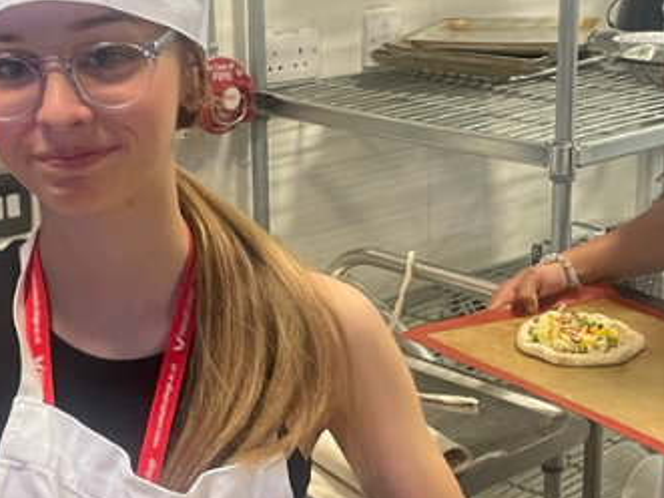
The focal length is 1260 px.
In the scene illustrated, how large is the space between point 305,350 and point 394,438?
0.12m

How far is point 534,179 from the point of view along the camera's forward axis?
2653 mm

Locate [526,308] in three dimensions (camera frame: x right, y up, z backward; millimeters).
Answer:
(233, -70, -1509)

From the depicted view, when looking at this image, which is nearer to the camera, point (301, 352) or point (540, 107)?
point (301, 352)

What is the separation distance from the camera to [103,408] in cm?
103

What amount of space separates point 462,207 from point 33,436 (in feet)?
5.42

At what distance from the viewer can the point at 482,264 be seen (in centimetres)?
261

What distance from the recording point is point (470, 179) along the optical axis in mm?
2553

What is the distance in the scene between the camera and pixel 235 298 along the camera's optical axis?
1.05 metres

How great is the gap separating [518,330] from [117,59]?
73 centimetres

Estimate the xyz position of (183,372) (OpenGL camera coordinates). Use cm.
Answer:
(-12, -10, -104)

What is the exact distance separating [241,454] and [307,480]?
0.12 meters

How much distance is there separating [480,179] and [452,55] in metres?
0.42

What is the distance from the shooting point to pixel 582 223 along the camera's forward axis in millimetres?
2605

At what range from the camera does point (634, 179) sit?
2.85m

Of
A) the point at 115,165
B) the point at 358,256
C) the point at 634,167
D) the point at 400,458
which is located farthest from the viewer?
the point at 634,167

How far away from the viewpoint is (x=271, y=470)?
3.36 ft

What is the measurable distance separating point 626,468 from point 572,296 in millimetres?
989

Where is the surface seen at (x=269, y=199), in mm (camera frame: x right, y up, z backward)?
(-109, 87, -2228)

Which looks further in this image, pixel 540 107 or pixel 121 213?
pixel 540 107

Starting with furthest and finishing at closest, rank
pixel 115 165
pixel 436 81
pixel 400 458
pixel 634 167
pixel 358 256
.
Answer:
pixel 634 167 → pixel 436 81 → pixel 358 256 → pixel 400 458 → pixel 115 165

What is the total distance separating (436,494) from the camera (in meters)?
1.12

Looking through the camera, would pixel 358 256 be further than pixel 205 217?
Yes
